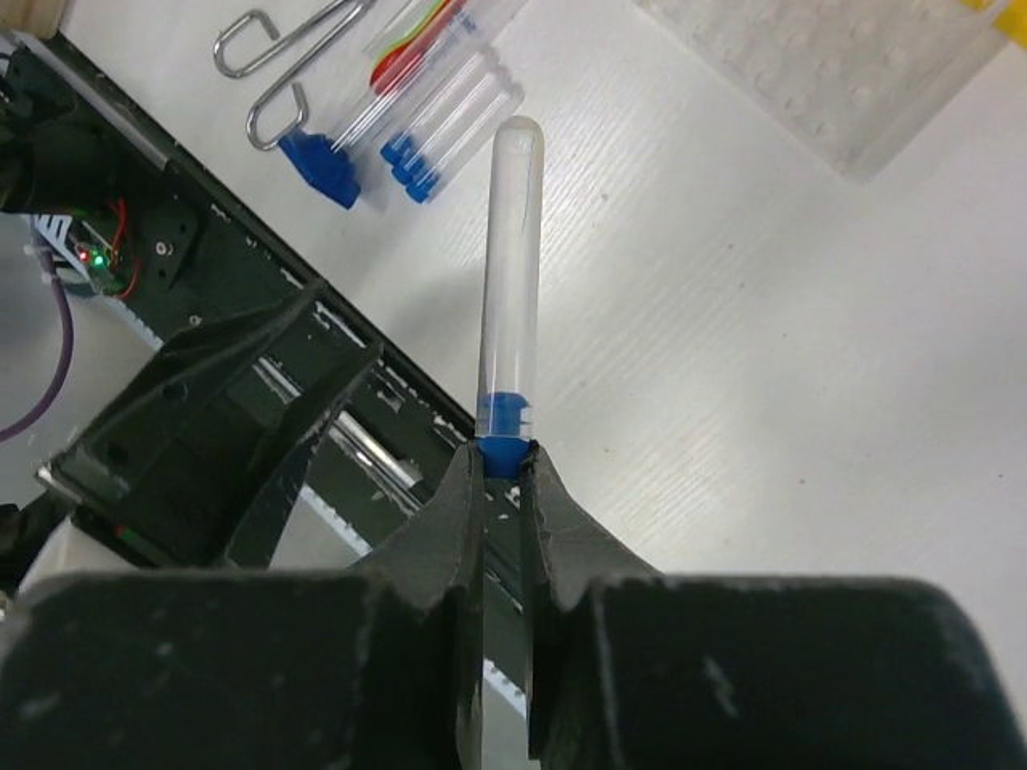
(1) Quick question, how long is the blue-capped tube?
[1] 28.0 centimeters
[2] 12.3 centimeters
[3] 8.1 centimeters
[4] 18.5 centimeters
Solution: 3
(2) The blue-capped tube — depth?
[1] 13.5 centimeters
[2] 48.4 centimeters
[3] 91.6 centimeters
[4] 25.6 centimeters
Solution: 1
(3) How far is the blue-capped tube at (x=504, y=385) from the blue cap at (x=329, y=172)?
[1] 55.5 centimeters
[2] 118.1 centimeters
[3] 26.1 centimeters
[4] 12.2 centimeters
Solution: 3
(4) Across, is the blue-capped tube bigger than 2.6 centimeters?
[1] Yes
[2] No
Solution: 2
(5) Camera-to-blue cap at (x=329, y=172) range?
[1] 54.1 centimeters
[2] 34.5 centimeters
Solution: 2
